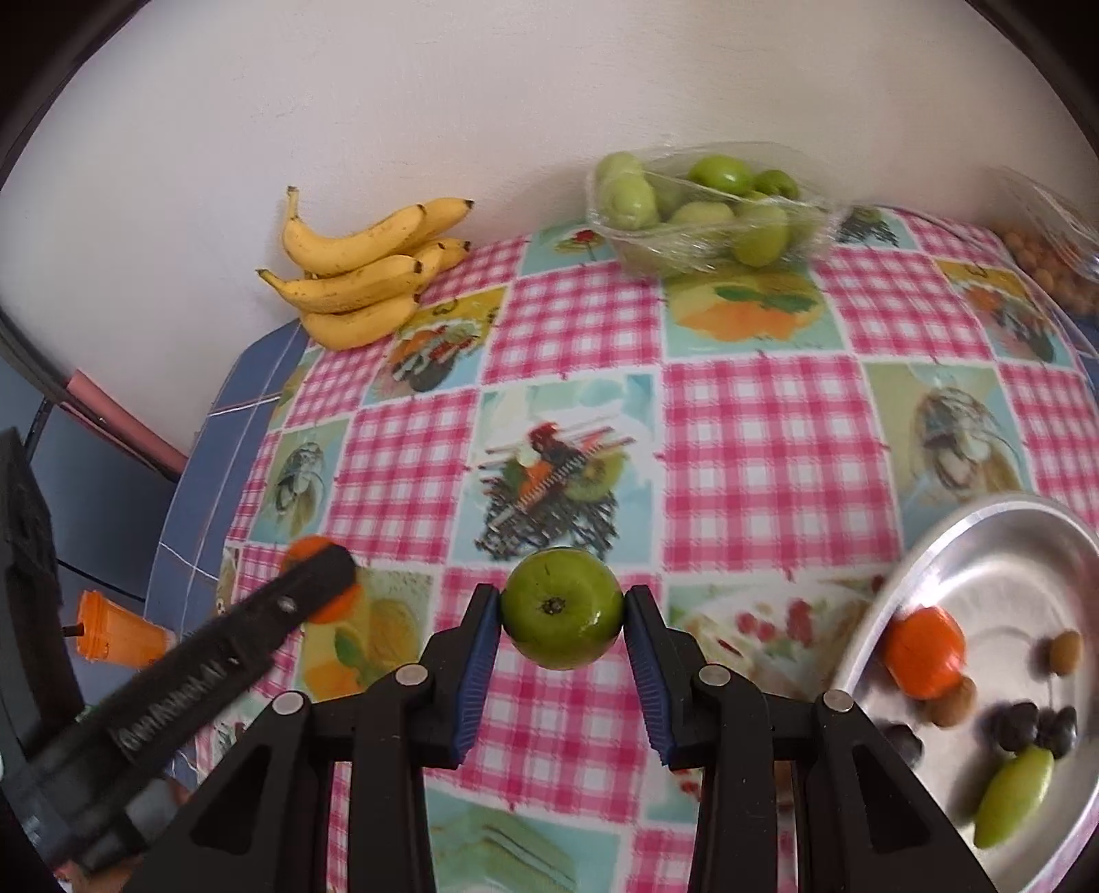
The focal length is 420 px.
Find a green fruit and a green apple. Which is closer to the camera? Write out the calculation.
Green fruit: pixel (727, 175), depth ≈ 22.6 cm
Green apple: pixel (562, 606), depth ≈ 11.1 cm
Compare the depths: 11.1 < 22.6
Closer to the camera: green apple
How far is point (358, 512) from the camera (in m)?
0.284
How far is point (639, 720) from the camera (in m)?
0.169
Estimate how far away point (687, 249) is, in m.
0.238
